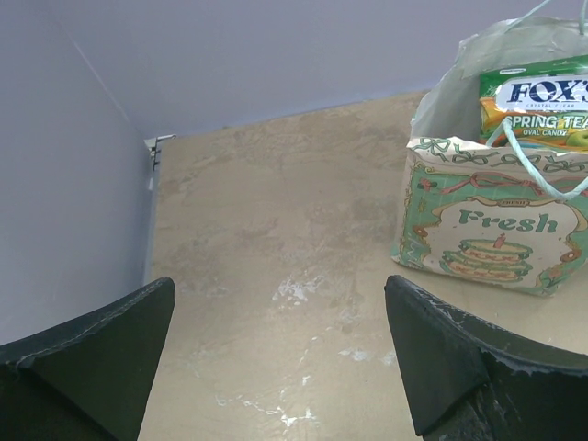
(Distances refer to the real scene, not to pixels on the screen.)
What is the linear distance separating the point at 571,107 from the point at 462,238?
0.508 ft

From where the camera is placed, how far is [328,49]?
23.55 inches

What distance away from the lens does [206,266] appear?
540 millimetres

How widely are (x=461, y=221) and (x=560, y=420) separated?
319 mm

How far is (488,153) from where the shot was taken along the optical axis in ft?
0.880

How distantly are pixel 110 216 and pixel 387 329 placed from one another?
0.435 metres

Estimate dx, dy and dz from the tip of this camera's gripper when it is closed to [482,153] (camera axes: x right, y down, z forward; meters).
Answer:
(0.148, -0.078, 0.122)

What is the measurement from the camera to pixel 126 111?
2.130 ft

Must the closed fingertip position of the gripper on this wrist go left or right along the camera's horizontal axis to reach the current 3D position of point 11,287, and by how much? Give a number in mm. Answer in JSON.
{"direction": "left", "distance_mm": 275}

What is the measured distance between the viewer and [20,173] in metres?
0.385

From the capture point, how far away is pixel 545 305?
0.449 meters

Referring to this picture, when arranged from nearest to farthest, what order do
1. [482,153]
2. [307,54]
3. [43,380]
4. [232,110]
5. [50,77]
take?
[43,380] < [482,153] < [50,77] < [307,54] < [232,110]

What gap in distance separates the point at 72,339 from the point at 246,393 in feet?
1.331

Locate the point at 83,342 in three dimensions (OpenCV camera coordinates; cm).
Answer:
(-5.1, 2.8, 8.4)

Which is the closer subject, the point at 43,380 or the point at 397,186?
the point at 43,380

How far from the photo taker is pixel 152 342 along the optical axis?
0.125 m

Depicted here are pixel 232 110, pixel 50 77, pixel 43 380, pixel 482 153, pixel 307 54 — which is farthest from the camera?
pixel 232 110

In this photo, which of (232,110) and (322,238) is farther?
(232,110)

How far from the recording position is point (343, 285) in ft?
1.631

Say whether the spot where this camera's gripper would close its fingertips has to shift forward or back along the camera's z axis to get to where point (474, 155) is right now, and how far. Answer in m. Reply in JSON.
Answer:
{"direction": "forward", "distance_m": 0.127}

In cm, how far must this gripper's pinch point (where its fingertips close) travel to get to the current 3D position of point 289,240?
39.6

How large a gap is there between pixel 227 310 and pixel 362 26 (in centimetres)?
49.0

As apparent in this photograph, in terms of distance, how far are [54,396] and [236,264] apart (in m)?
0.464

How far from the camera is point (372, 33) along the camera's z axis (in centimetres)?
58.4

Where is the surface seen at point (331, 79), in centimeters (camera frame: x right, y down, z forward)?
(5.9, -26.2, 64.7)

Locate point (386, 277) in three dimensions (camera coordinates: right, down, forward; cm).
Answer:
(12.2, 7.4, 49.5)

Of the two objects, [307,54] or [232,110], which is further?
[232,110]
